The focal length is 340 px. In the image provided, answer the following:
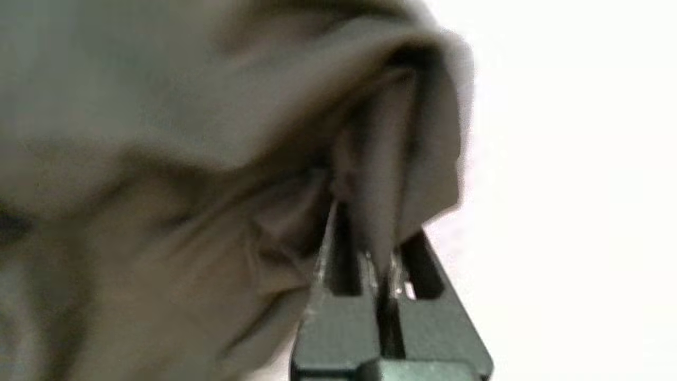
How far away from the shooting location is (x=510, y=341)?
8.14 inches
